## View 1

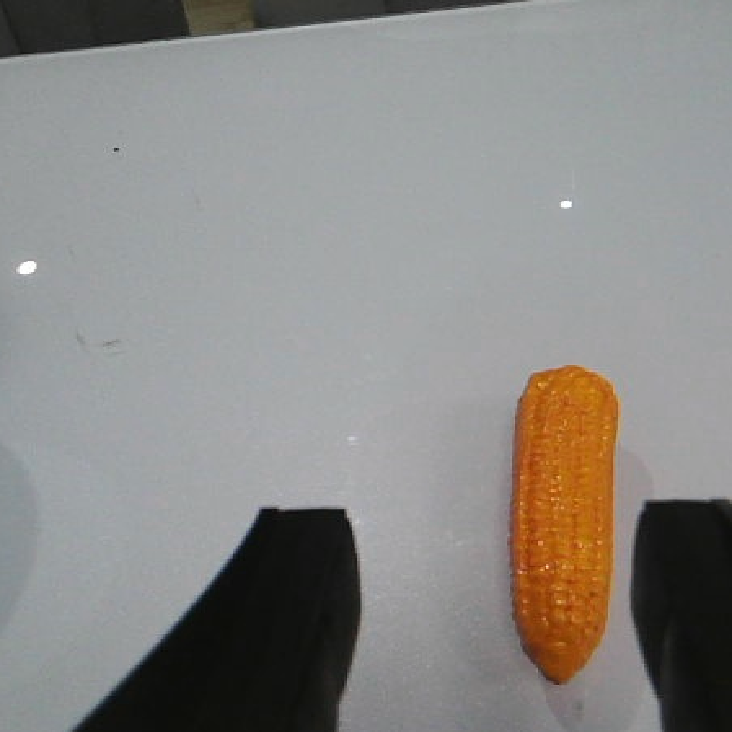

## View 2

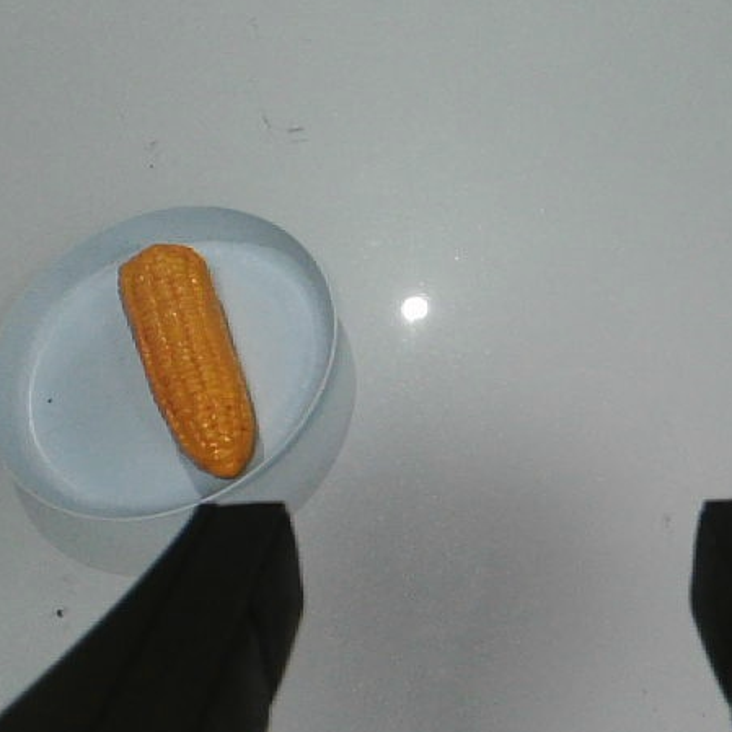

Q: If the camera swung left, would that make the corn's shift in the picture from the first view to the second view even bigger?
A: no
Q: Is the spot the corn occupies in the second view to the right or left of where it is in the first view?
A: left
